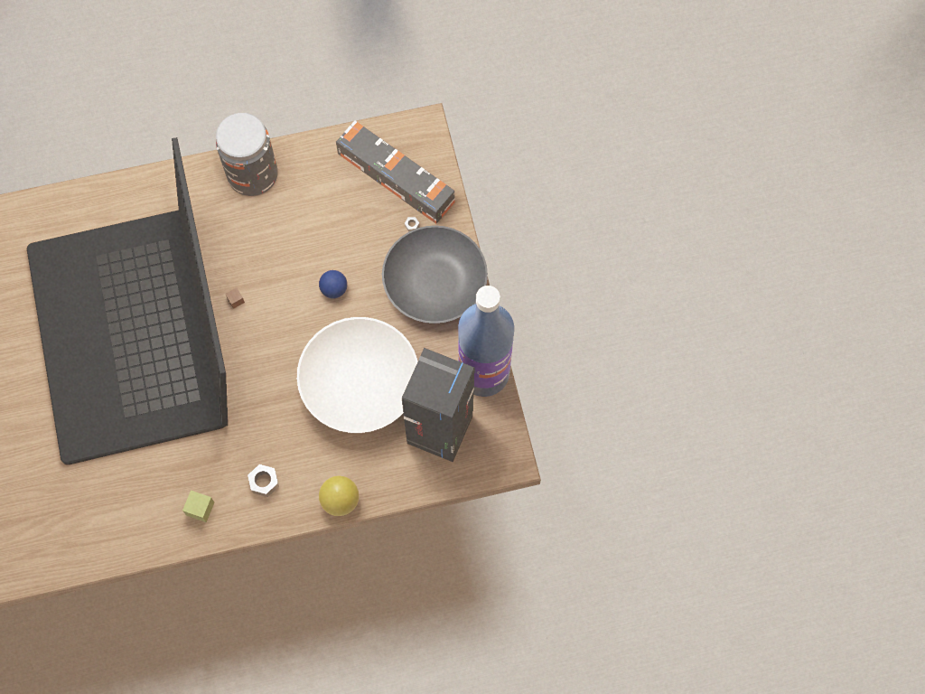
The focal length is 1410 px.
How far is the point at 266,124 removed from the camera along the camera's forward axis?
2.975 metres

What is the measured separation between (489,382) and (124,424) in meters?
0.532

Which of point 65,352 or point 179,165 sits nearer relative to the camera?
point 179,165

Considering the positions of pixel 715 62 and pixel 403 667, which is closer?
pixel 403 667

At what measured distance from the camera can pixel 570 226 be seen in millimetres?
2897

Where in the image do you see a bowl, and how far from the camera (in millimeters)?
(434, 274), 2132 millimeters

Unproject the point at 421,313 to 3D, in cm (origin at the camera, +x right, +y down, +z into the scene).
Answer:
(-6.1, -5.0, 210.1)

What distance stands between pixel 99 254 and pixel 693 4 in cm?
153.9

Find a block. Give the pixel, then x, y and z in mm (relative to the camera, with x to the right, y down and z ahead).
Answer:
(235, 297), at (-338, -73, 2101)

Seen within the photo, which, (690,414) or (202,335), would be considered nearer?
(202,335)

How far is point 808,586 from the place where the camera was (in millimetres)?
2650

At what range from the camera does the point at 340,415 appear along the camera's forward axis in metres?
2.048

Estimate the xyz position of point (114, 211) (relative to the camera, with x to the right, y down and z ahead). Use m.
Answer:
(-0.536, -0.209, 2.170)

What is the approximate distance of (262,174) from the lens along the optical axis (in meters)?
2.123

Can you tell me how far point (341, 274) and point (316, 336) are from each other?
0.110 meters

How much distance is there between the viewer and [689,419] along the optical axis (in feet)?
9.051

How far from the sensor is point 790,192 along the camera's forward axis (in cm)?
292.5

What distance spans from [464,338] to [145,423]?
0.500 meters

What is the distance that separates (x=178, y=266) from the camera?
83.71 inches
